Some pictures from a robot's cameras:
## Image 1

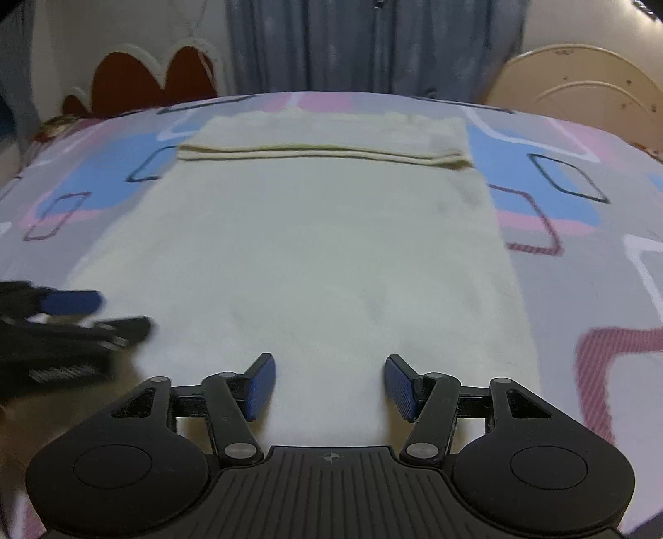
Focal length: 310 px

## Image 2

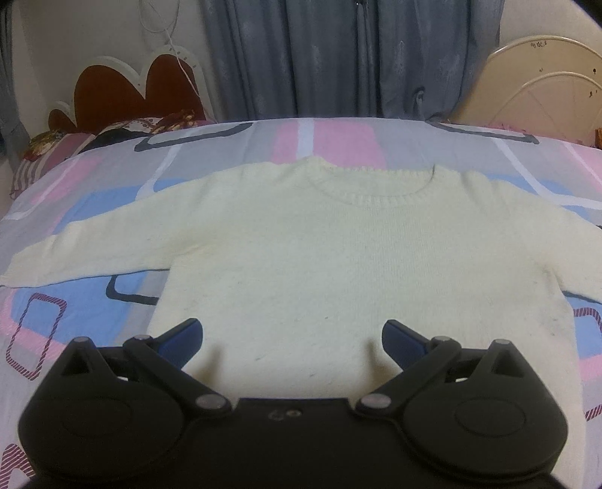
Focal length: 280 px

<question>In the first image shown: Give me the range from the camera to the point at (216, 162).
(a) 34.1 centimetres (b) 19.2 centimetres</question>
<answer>a</answer>
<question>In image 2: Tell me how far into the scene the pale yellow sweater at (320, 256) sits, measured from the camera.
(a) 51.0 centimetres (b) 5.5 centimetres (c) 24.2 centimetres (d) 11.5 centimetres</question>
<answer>c</answer>
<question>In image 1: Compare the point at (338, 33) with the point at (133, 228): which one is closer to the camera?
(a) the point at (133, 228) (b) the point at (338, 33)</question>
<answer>a</answer>
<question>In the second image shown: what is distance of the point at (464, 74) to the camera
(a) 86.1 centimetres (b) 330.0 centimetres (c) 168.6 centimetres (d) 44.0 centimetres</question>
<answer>a</answer>
